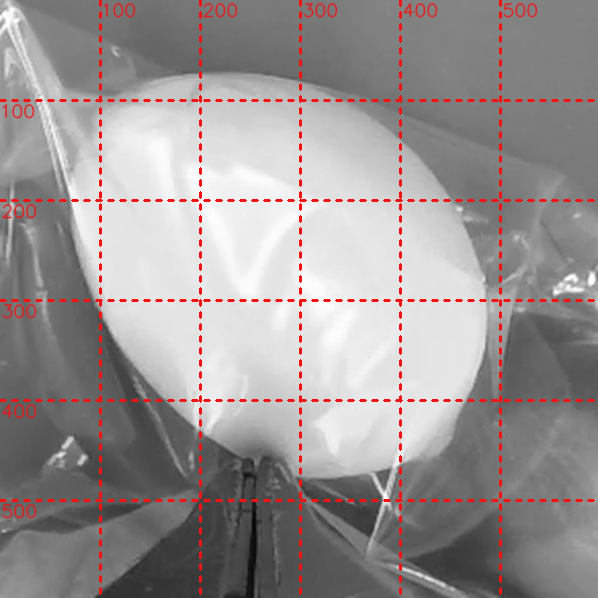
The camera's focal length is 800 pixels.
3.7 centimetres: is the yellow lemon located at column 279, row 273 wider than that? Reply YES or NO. YES
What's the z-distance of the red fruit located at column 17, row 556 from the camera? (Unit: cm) 15 centimetres
